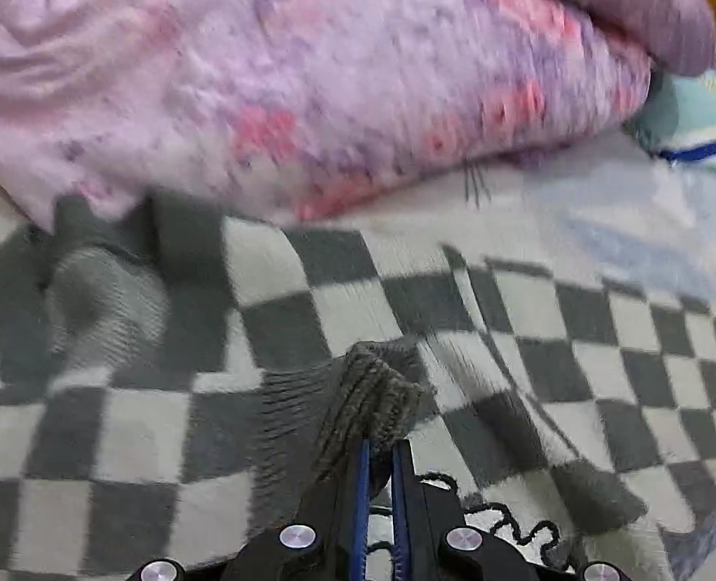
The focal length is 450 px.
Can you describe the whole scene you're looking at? A knitted garment with a grey-and-white check pattern is spread out on pale, patterned bedding, and my gripper is at its ribbed cuff. Behind it lies a bunched-up pink and purple fabric with a floral print. Part of a light teal item with a blue edge shows at the far right.
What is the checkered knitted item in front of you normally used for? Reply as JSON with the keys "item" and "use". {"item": "checkered knitted sweater", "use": "worn on the upper body to keep warm"}
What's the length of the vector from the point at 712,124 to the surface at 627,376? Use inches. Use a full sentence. Measured point to point, the point at 712,124 and the surface at 627,376 are 18.5 inches apart.
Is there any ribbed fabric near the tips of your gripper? Yes, there is ribbed grey fabric right by my gripper tips.
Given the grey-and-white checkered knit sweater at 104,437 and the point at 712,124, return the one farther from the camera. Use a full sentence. Of the grey-and-white checkered knit sweater at 104,437 and the point at 712,124, the more remote from the camera is the point at 712,124.
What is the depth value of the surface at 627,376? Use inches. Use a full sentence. Along the camera's viewing axis, the surface at 627,376 is 9.4 inches out.
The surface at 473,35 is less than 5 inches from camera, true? No
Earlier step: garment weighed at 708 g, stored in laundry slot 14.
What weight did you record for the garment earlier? I recorded a weight of 708 g for the garment.
